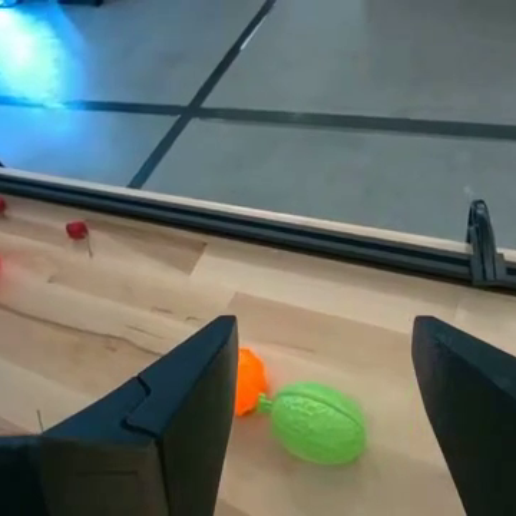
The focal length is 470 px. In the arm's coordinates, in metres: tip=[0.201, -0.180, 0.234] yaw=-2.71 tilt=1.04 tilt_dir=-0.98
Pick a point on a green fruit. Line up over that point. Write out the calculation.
Green fruit: at (316, 416)
Going straight down, the gripper lands at: (408, 513)
Offset right in the image ~ -0.049 m
Offset up in the image ~ 0.052 m
Image right, in the arm's axes = (cos(yaw), sin(yaw)) = (cos(-2.71), sin(-2.71)) = (-0.908, -0.418)
Image up, in the arm's axes = (-sin(yaw), cos(yaw)) = (0.418, -0.908)
Move = offset right * image right + offset up * image up = -0.049 * (-0.908, -0.418) + 0.052 * (0.418, -0.908) = (0.066, -0.027) m
Goal = tip + move = (0.201, -0.180) + (0.066, -0.027) = (0.267, -0.207) m
Distance to move = sqrt(0.066**2 + (-0.027)**2) = 0.071 m
Lined up to begin with (within 0.02 m)? 0.071 >= 0.02, so no
